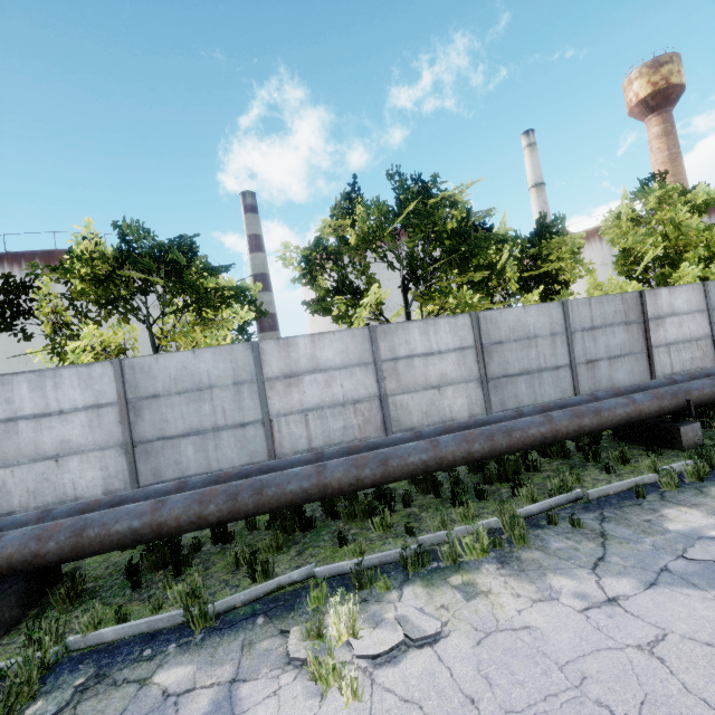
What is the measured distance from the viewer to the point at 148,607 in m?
4.61

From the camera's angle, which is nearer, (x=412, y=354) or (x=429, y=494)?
(x=429, y=494)

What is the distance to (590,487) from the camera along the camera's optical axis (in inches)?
251

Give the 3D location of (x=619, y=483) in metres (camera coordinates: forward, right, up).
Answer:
(6.05, 4.43, -2.13)

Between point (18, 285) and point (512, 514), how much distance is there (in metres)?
13.3

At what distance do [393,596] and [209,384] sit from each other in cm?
588

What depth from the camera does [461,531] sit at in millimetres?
5363

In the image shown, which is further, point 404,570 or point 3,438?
point 3,438

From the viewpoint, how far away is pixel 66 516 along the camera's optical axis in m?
5.64

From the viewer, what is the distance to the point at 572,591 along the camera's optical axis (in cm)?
390

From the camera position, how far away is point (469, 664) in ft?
10.5

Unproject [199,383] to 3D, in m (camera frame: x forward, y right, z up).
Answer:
(8.11, -3.59, -0.60)

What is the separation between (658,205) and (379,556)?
61.0 ft

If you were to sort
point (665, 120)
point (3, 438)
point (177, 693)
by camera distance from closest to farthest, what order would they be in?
point (177, 693) < point (3, 438) < point (665, 120)

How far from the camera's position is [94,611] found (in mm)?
4258

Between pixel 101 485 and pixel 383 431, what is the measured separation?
6.31m

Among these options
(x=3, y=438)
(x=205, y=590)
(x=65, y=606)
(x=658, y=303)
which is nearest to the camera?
(x=205, y=590)

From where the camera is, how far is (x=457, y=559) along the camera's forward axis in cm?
479

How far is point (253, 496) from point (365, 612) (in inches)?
89.4

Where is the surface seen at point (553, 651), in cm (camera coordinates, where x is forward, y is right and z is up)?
(320, 175, -263)

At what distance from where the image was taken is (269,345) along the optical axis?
8523 millimetres

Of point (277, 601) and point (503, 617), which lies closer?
point (503, 617)

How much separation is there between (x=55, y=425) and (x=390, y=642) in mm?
7778
